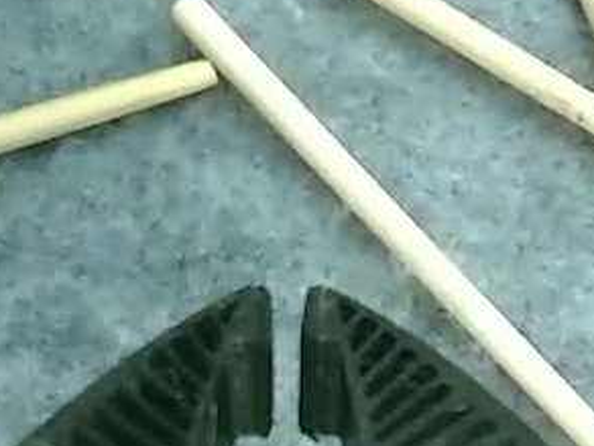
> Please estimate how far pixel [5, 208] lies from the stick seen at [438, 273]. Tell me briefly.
About 6.7cm.
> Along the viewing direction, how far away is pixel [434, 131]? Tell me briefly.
14.7cm or so.
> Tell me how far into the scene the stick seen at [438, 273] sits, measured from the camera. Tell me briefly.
14.4cm or so.
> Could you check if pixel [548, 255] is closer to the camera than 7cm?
Nope.
